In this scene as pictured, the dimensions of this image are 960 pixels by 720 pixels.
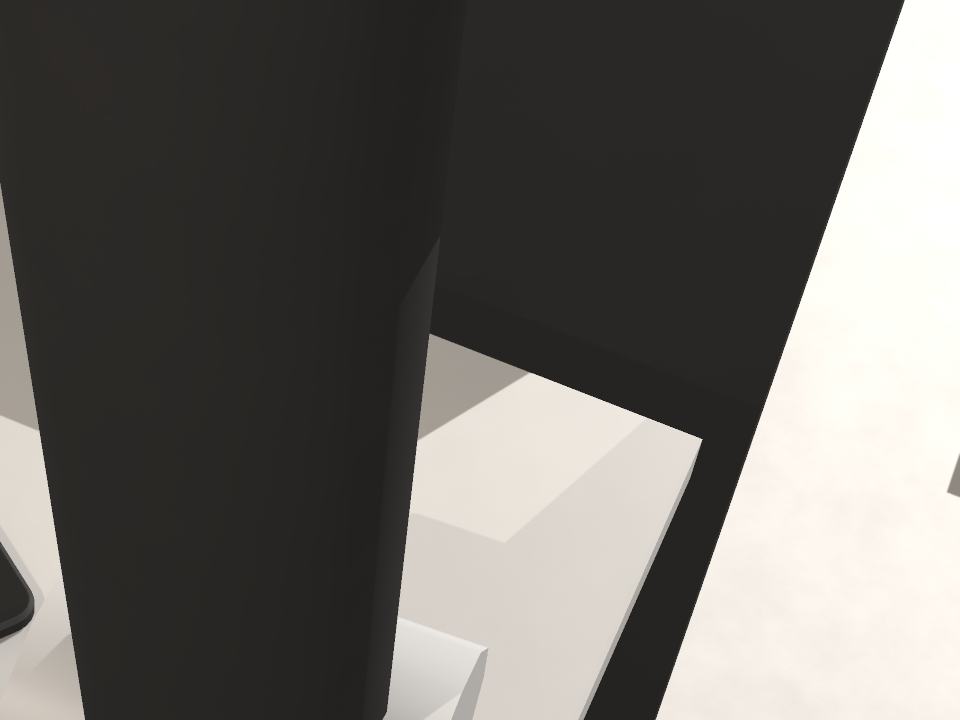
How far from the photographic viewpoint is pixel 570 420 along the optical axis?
0.922 metres

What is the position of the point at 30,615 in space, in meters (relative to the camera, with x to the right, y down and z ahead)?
(-0.164, 0.093, 0.822)

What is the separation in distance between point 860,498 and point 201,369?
1.409 meters

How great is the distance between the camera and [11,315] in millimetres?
921

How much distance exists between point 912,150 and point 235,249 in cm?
173.1

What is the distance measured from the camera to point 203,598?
0.472m

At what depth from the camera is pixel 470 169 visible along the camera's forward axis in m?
1.117

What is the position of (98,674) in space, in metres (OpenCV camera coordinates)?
(-0.090, 0.074, 0.533)

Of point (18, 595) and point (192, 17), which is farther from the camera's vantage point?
point (18, 595)

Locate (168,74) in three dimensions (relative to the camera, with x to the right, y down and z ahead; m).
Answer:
(-0.046, -0.042, 0.332)

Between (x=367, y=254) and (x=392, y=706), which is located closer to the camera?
(x=367, y=254)

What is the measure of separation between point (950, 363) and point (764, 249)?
82.9cm

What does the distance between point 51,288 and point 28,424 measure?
0.500 m

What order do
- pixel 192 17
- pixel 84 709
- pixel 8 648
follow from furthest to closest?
pixel 8 648 → pixel 84 709 → pixel 192 17

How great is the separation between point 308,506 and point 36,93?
12.4 cm

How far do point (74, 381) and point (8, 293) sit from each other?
523 mm

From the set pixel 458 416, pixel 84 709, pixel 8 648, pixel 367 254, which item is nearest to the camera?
pixel 367 254

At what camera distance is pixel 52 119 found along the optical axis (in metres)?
0.354

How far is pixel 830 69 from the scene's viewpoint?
0.992m

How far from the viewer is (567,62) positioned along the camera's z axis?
41.20 inches

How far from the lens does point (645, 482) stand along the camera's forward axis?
90.6 centimetres

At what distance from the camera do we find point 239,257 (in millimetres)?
370
